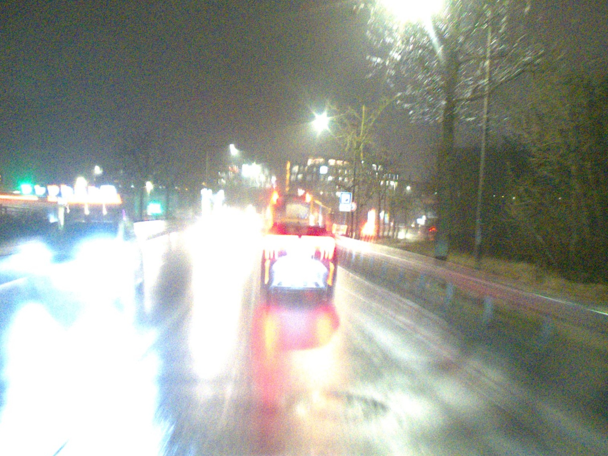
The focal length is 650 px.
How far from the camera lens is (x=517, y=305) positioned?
8.01 metres

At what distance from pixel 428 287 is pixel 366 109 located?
1320 cm

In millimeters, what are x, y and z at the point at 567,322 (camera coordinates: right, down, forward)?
(2744, 941, 6731)

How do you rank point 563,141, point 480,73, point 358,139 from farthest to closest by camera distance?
point 358,139 > point 563,141 > point 480,73

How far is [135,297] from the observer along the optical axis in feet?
42.7

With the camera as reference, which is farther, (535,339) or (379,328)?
(379,328)

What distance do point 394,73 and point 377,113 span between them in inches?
396

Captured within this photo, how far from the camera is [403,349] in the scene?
326 inches

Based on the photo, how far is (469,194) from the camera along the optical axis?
113ft

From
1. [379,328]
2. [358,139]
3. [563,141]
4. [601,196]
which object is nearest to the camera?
[379,328]

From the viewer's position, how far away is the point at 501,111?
630 inches

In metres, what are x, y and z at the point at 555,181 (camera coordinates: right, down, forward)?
(8.11, -1.45, 20.78)

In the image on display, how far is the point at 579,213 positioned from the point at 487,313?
12.4 metres

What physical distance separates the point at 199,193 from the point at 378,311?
53.0 m

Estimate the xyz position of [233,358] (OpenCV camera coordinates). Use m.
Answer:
(-0.81, 1.42, 7.42)

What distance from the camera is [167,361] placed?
23.5 ft

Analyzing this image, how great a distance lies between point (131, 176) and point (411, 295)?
2725 cm

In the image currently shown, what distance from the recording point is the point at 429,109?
559 inches

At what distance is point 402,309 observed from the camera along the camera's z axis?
39.2 feet

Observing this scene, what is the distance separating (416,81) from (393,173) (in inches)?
582

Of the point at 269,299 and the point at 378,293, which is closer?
the point at 269,299

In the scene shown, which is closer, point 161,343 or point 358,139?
point 161,343

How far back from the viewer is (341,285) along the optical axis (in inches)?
533
